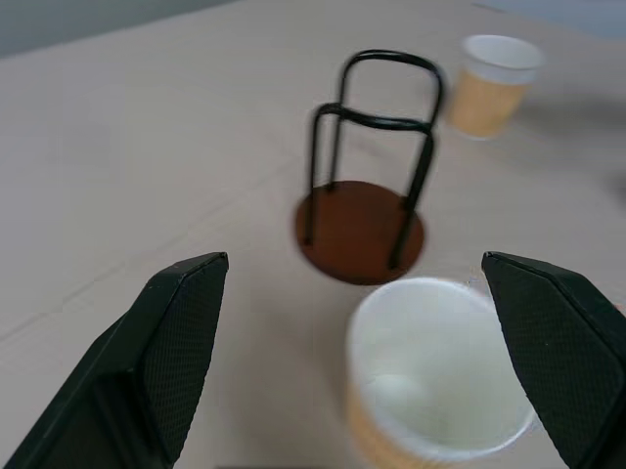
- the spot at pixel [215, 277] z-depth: 0.09 m
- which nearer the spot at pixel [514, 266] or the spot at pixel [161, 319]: the spot at pixel [161, 319]
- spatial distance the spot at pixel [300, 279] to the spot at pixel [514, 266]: 0.20 m
